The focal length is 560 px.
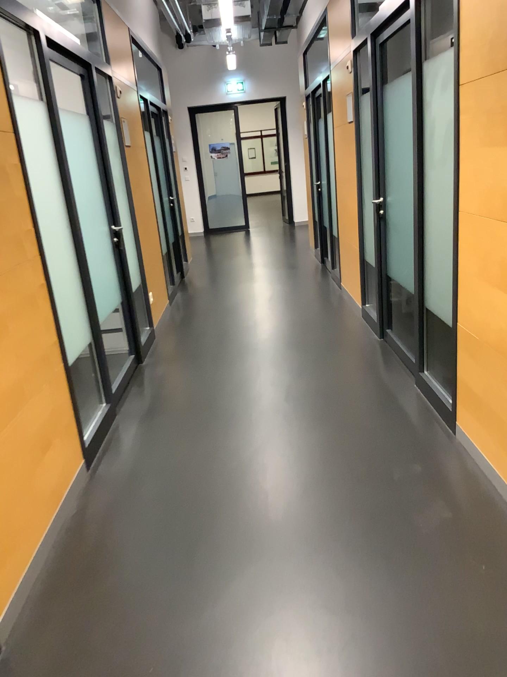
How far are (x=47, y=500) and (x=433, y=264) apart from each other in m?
2.14

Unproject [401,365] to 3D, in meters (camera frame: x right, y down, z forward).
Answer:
(0.96, 0.22, 3.62)

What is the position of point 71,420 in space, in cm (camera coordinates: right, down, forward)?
(-82, 40, 254)

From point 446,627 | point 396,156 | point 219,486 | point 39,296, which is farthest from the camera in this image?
point 396,156

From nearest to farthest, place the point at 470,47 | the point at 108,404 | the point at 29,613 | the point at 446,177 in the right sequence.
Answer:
the point at 29,613
the point at 470,47
the point at 446,177
the point at 108,404

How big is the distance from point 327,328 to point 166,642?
3.16 m

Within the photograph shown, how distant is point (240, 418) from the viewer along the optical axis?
126 inches

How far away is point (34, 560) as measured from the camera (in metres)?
2.10

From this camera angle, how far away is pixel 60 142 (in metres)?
2.84

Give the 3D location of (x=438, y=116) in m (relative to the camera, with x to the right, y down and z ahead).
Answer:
(0.88, -1.02, 2.67)

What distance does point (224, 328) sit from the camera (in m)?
4.88

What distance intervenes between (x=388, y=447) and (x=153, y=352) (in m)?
2.27

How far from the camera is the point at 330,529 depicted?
7.05ft

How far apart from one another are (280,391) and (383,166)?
168cm

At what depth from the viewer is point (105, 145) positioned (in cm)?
383

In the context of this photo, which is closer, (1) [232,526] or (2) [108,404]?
(1) [232,526]

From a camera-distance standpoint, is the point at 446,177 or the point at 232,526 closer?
the point at 232,526

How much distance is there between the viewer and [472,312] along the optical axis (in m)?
2.37

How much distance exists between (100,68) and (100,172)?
710 millimetres

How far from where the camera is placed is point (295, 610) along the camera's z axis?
178cm

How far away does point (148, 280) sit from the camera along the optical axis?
4.83 m

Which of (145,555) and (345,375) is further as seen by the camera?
(345,375)

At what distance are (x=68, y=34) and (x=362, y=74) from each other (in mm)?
1971
